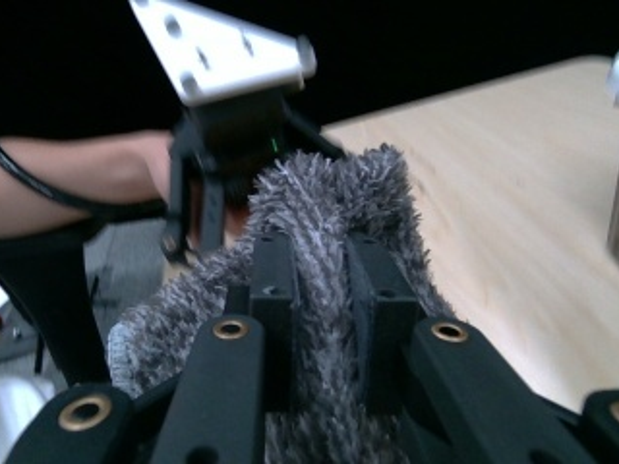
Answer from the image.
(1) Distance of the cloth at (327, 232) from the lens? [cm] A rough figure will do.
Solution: Approx. 11cm.
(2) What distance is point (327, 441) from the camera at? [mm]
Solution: Approx. 82mm.
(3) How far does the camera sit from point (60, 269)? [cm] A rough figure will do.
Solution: Approx. 42cm.
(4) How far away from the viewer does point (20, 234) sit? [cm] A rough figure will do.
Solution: Approx. 38cm.
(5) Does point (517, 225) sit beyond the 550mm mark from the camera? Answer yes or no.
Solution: No.
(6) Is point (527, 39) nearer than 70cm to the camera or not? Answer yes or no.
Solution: No.
